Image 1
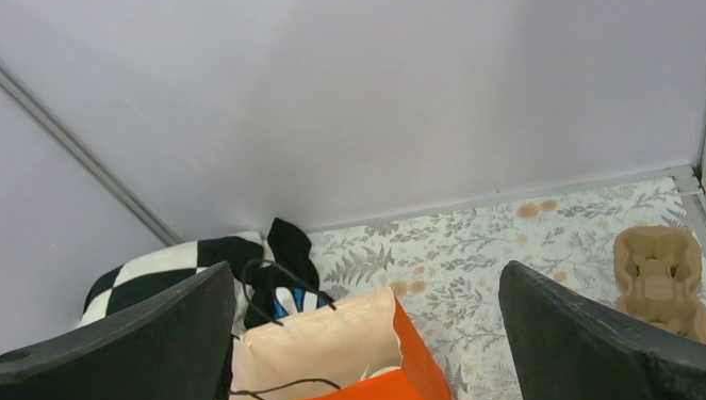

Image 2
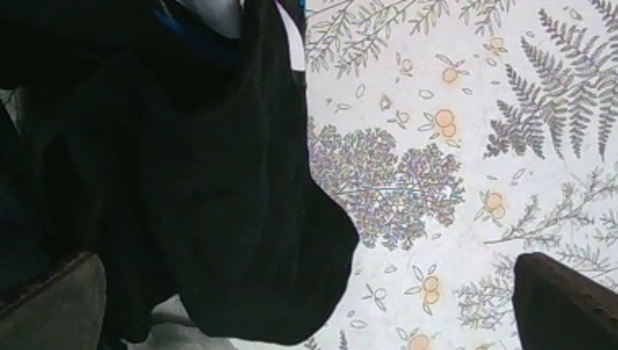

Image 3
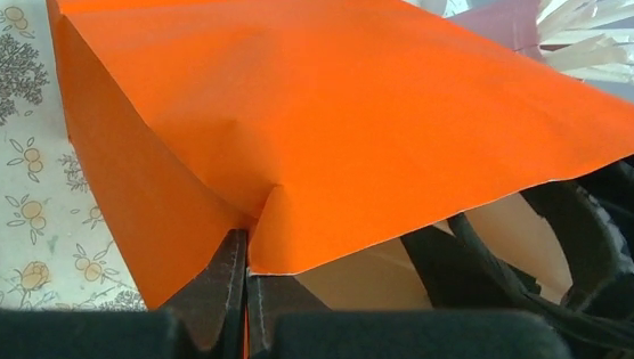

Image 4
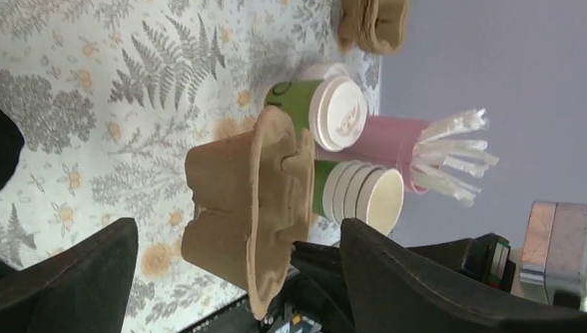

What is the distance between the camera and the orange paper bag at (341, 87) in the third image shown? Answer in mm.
Approximately 183 millimetres.

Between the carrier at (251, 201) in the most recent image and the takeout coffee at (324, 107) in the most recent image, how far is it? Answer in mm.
Approximately 317 millimetres.

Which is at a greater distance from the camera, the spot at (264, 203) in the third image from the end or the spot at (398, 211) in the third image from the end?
The spot at (398, 211) in the third image from the end.

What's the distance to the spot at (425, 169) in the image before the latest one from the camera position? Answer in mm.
Approximately 150 millimetres.

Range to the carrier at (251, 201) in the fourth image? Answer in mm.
Approximately 190 millimetres.

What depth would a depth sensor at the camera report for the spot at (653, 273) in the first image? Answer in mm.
Approximately 642 millimetres.

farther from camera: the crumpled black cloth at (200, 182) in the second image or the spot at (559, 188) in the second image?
The spot at (559, 188) in the second image.

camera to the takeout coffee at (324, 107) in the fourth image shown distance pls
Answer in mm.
Approximately 491 millimetres.

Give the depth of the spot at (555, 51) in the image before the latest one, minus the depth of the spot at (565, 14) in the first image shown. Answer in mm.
-224 millimetres.

